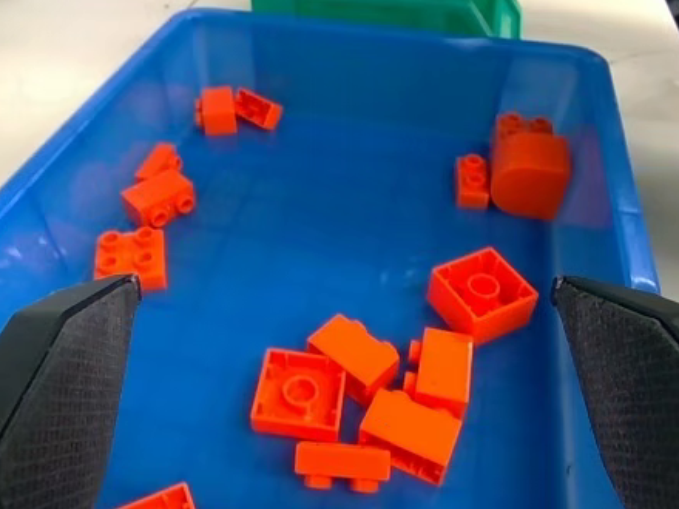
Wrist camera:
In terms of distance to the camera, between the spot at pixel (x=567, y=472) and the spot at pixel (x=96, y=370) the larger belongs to the spot at pixel (x=567, y=472).
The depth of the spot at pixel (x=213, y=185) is 313 millimetres.
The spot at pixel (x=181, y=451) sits 205 millimetres from the camera.
